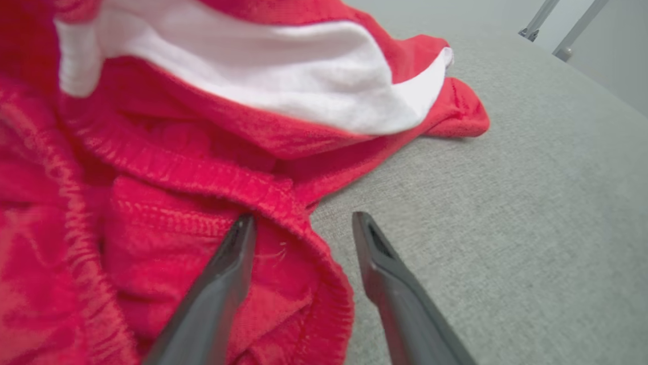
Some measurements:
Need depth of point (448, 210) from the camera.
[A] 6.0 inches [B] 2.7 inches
A

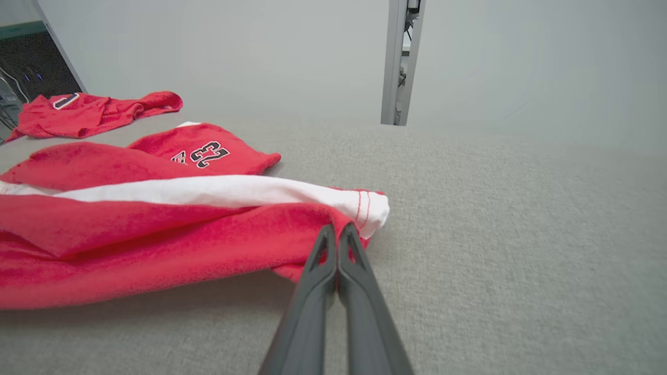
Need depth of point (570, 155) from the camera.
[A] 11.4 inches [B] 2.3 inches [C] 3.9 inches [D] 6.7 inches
A

